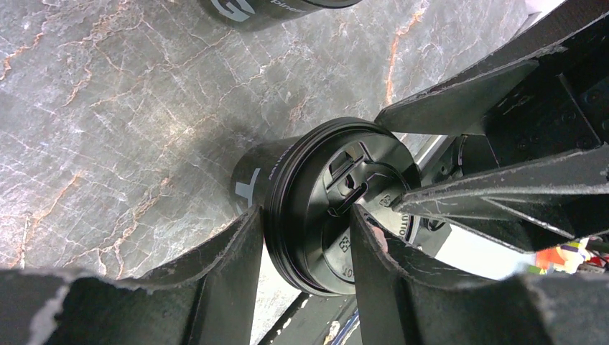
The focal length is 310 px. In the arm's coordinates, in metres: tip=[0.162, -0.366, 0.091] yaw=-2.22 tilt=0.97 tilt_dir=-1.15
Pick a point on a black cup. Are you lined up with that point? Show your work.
Black cup: at (335, 168)
Going straight down, the gripper lands at: (305, 212)
Error right in the image: about 0.001 m
Error up in the image: about 0.022 m
Image right, in the arm's axes = (cos(yaw), sin(yaw)) = (cos(-2.22), sin(-2.22)) = (-0.605, -0.797)
Image up, in the arm's axes = (-sin(yaw), cos(yaw)) = (0.797, -0.605)
Move = error right * image right + error up * image up = 0.001 * (-0.605, -0.797) + 0.022 * (0.797, -0.605) = (0.017, -0.014) m
Target = tip + move = (0.162, -0.366) + (0.017, -0.014) = (0.179, -0.380) m
Distance to move = sqrt(0.017^2 + (-0.014)^2) = 0.022 m
Lined up (within 0.02 m)? 0.022 >= 0.02, so no
